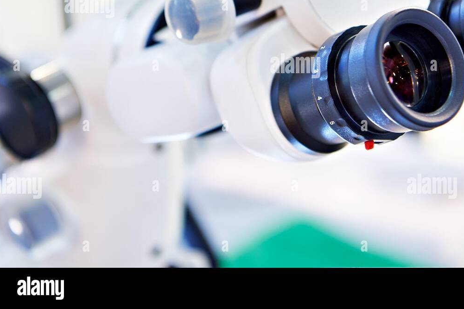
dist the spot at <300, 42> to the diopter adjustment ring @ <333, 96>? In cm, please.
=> approx 5.2 cm
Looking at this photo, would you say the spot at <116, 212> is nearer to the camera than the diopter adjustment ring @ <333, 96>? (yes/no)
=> no
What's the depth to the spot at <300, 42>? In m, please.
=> The depth is 0.367 m.
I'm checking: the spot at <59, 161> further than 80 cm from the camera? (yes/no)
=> no
